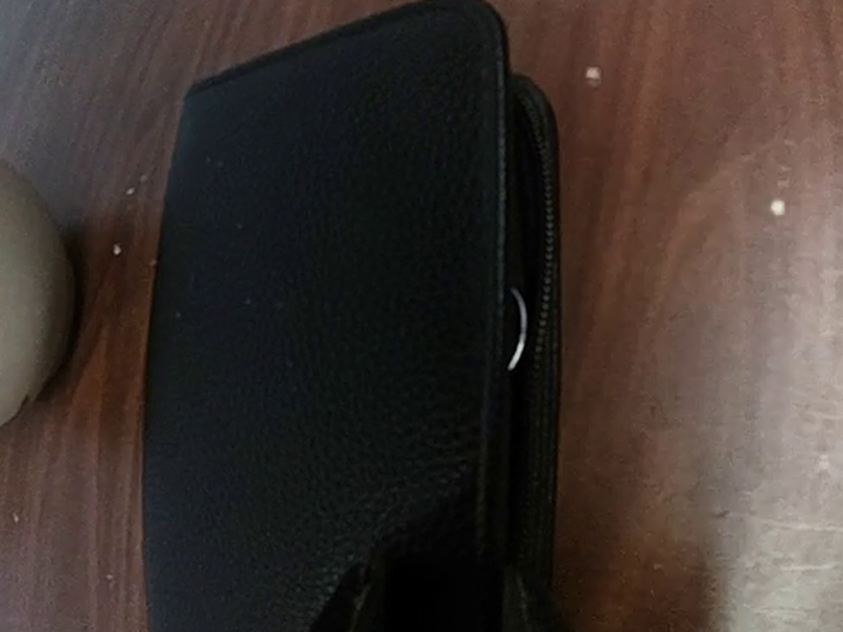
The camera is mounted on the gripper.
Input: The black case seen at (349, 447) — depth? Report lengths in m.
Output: Depth: 0.099m.
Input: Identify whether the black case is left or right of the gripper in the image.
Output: Left!
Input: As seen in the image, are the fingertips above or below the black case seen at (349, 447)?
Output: The fingertips appear below the black case seen at (349, 447) in the image.
